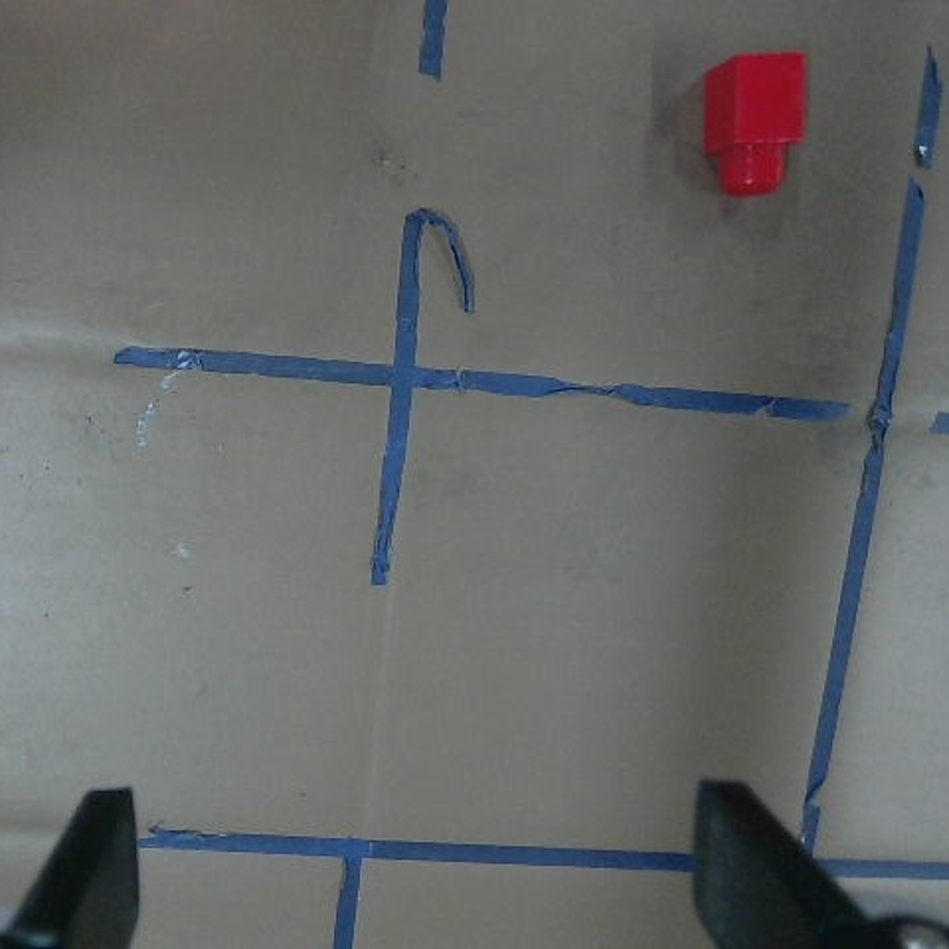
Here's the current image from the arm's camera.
How much more must the gripper move forward for its fingers to be level with the red block @ 758,99?
A) 0.257 m
B) 0.136 m
A
The gripper must shift which way to line up with the red block @ 758,99, left or right?
A) right
B) left
A
Operator here: in the gripper camera, should I jog up or down to aim at the red block @ 758,99?
A) down
B) up
B
